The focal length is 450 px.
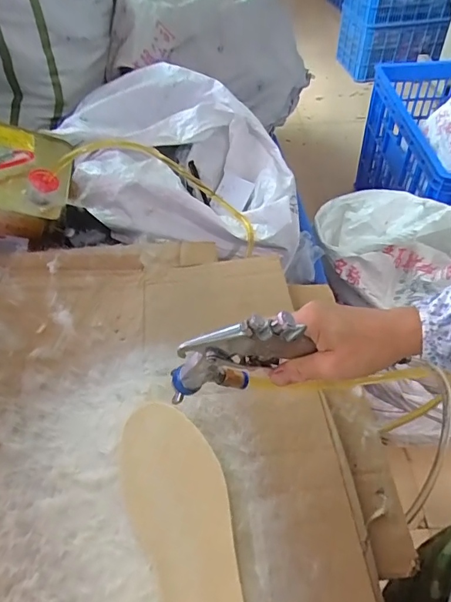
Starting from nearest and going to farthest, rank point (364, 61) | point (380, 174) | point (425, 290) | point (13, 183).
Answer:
1. point (13, 183)
2. point (425, 290)
3. point (380, 174)
4. point (364, 61)

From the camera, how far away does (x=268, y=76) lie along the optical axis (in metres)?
1.211

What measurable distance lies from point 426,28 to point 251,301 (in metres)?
2.440

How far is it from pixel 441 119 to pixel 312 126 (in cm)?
104.4

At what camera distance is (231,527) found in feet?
1.346

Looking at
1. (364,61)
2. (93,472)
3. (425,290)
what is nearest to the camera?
(93,472)

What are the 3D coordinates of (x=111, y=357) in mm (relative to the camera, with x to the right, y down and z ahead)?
(-136, 67, 537)

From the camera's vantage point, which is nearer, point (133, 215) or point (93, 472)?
point (93, 472)

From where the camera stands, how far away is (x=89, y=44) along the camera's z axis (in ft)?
3.255

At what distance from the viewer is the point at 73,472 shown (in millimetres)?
448

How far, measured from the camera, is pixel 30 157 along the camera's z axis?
755mm

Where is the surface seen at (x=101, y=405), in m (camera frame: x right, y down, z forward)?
(-0.137, 0.115, 0.497)

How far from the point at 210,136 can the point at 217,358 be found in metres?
0.602

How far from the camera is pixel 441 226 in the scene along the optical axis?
1.015 meters

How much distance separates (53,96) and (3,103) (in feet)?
0.375

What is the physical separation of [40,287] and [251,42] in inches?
35.22

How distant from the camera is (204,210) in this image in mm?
759

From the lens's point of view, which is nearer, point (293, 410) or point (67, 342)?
point (293, 410)

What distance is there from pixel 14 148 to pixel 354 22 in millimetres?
2258

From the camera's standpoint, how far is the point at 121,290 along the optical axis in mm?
614

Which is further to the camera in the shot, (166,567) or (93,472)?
(93,472)

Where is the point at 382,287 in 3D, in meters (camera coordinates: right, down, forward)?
(0.362, -0.032, 1.040)

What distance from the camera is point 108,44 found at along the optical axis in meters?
1.043
